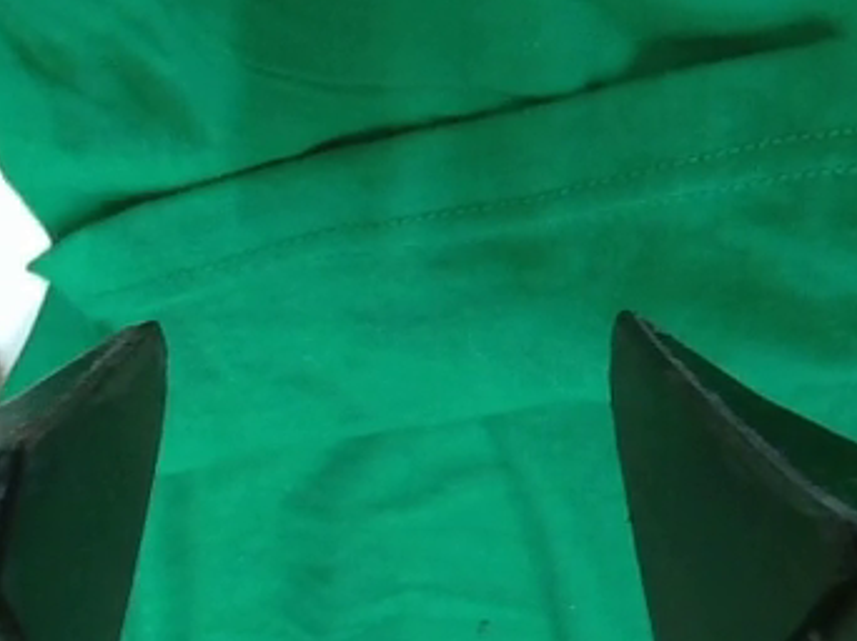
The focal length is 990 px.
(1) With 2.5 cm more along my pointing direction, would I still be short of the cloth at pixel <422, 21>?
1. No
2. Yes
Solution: 2.
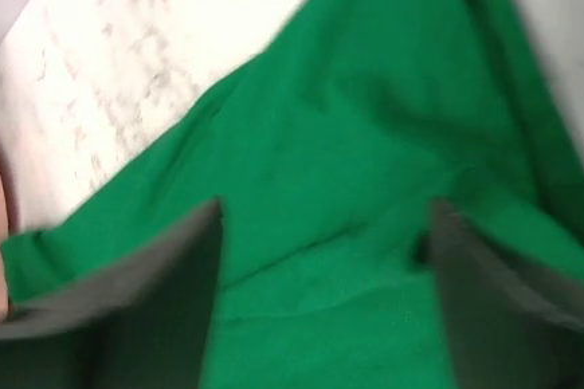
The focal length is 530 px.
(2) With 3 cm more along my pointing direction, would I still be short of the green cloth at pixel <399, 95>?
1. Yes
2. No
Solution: 1.
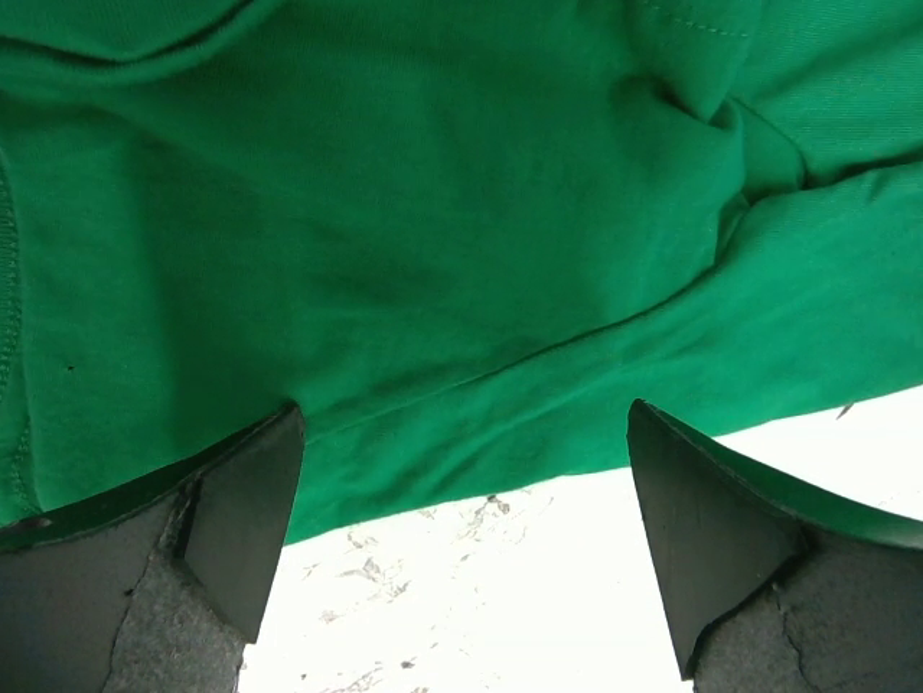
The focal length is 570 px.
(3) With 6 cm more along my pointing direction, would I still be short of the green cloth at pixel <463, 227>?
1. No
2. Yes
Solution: 1.
